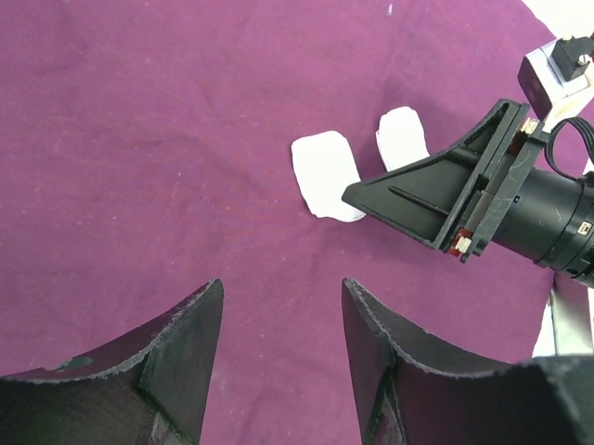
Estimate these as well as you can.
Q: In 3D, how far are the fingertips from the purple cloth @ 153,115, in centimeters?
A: 16.5
